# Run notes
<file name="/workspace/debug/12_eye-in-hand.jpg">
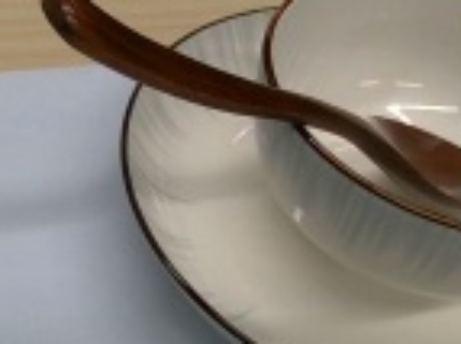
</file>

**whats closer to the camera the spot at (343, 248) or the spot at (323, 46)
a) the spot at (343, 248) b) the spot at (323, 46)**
a

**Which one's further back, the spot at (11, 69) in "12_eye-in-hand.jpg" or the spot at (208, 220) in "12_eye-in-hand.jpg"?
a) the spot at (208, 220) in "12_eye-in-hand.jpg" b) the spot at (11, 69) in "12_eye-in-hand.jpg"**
b

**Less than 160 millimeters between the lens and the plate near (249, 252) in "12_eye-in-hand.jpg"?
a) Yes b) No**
b

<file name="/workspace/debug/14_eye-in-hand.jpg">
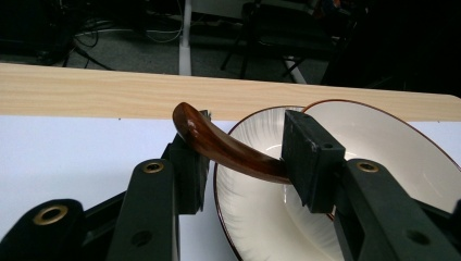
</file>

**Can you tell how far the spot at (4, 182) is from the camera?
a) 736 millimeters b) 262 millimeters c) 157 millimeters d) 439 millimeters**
c

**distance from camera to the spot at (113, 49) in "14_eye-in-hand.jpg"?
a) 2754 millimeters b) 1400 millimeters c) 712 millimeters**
b

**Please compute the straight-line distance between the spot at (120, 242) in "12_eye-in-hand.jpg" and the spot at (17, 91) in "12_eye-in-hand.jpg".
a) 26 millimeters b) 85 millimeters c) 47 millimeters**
b

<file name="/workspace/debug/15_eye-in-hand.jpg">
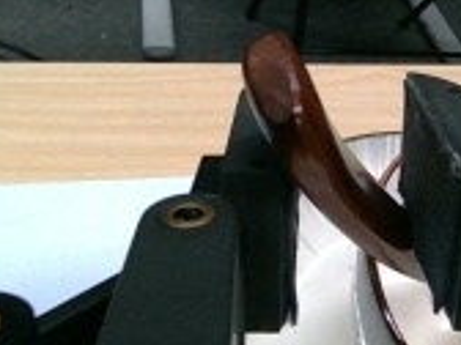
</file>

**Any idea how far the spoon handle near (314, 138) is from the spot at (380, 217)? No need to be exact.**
21 millimeters

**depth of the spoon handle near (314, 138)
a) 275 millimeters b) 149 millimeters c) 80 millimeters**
c

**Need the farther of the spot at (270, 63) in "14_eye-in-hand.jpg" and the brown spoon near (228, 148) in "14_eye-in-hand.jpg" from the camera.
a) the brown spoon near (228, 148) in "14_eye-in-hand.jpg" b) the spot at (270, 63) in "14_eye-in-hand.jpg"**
b

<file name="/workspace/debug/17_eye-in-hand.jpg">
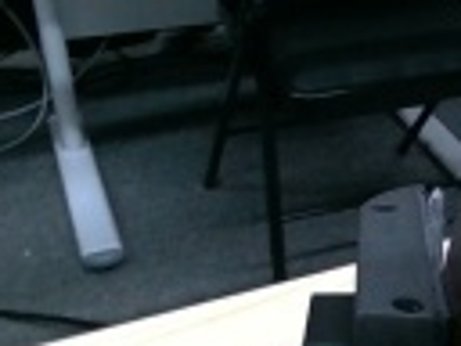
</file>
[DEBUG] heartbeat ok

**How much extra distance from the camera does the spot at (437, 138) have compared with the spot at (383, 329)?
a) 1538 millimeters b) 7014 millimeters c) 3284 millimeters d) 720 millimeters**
a

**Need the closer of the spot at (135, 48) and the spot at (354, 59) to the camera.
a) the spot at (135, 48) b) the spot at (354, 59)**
b

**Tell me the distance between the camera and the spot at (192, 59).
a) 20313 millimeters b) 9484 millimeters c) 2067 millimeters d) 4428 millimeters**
c

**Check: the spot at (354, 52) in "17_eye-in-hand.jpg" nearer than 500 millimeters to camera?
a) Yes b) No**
b

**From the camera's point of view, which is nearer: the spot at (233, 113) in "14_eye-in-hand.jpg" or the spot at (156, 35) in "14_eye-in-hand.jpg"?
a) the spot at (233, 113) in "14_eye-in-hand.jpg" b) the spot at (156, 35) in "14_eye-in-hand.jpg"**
a

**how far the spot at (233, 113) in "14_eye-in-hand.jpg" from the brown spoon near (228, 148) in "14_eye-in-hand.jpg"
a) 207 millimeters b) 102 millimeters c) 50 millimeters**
a

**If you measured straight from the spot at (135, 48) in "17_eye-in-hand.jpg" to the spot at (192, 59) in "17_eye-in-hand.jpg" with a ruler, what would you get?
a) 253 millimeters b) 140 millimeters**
b

